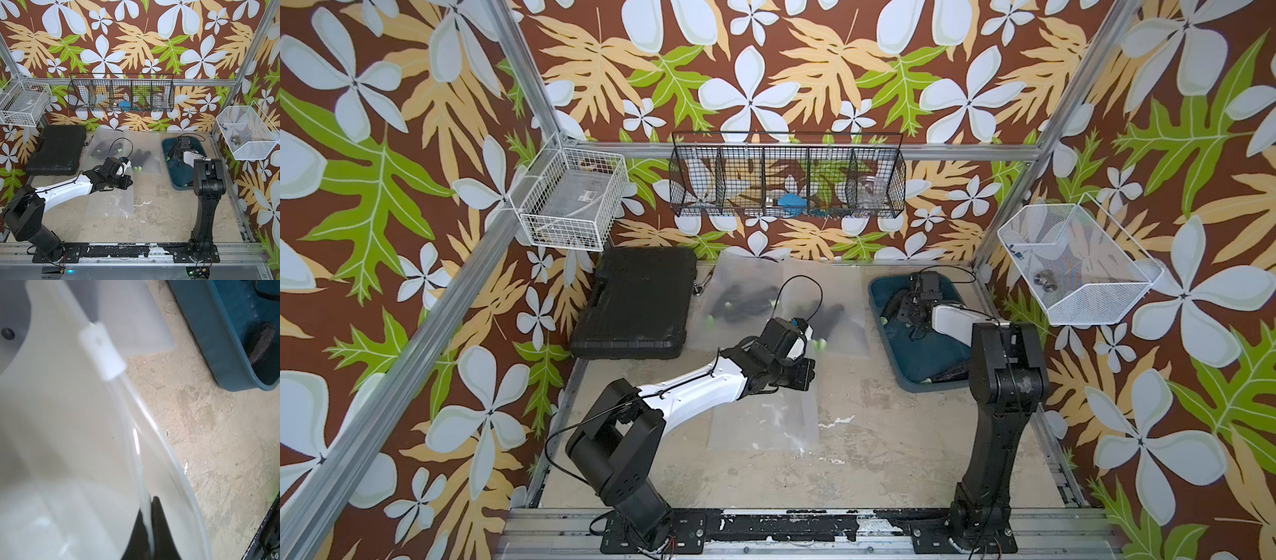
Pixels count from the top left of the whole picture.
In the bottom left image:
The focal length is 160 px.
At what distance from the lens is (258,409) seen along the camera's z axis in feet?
1.085

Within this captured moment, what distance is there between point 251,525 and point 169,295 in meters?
0.414

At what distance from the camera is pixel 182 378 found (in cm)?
24.4

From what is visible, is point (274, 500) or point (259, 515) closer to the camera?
point (259, 515)

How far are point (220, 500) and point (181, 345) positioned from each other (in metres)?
0.249

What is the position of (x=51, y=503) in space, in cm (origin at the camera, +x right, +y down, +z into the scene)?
(-8.4, 7.5, 16.0)

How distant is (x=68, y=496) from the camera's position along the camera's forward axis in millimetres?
166

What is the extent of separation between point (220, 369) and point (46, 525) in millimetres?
295

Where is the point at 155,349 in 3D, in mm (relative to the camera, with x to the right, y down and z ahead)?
(24, -97, 227)

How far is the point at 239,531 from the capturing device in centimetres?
26.8

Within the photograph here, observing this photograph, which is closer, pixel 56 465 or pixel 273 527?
pixel 56 465

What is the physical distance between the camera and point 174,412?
23.1 centimetres

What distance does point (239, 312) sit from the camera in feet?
1.075

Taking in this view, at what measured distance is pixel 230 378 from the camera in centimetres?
24.4

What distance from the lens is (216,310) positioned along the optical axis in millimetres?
201

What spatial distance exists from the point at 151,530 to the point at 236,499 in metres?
0.278
